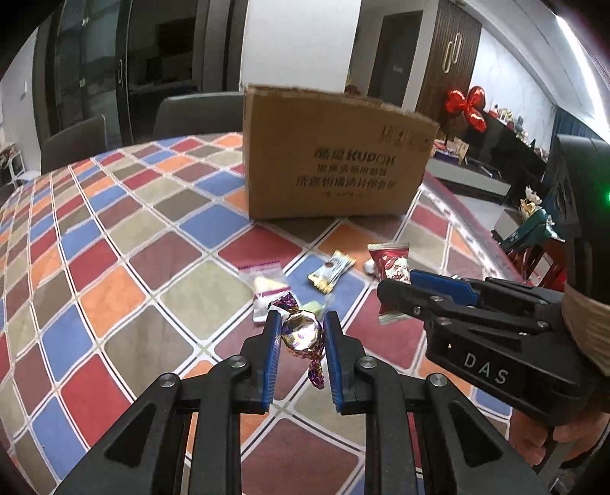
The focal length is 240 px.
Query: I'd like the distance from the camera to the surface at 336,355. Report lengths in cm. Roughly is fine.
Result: 8 cm
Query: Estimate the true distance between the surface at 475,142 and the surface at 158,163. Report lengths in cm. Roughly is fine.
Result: 314 cm
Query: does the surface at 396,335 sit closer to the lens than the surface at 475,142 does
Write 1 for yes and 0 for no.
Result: 1
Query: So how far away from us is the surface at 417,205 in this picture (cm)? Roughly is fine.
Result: 37 cm
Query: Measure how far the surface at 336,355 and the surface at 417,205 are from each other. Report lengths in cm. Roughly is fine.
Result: 36 cm
